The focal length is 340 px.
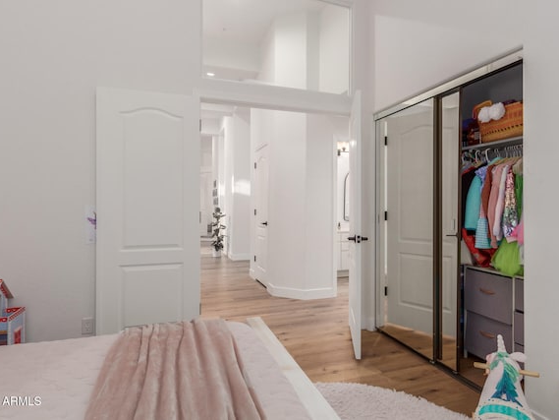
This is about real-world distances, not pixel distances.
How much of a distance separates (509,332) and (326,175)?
274 cm

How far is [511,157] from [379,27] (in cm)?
176

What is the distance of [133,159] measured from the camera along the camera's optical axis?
106 inches

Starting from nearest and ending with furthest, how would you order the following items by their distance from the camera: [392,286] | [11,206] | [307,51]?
1. [11,206]
2. [392,286]
3. [307,51]

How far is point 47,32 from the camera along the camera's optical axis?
8.33 ft

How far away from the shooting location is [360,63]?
11.1 ft

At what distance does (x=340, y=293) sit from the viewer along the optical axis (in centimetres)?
473

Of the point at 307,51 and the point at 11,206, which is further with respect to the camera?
the point at 307,51

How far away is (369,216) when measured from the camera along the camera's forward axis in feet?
11.1

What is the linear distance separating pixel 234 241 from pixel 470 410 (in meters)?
6.01

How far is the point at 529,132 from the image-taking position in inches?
74.2

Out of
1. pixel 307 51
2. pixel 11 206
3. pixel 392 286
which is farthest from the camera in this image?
pixel 307 51

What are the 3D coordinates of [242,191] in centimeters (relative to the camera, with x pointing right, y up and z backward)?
(-82, 41, -751)

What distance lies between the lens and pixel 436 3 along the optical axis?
8.40 feet

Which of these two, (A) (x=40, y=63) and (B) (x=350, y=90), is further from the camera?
(B) (x=350, y=90)

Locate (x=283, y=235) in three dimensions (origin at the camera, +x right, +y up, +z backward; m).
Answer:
(0.05, -0.35, -4.64)

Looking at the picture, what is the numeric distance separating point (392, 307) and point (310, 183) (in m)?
1.92

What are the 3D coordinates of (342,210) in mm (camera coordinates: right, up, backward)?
(1098, 0, -5914)

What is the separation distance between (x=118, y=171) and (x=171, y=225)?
1.88ft

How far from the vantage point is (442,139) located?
8.29 feet

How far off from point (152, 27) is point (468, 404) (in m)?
3.51

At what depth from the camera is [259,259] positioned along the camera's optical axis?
546cm

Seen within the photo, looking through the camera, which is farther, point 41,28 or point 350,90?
point 350,90
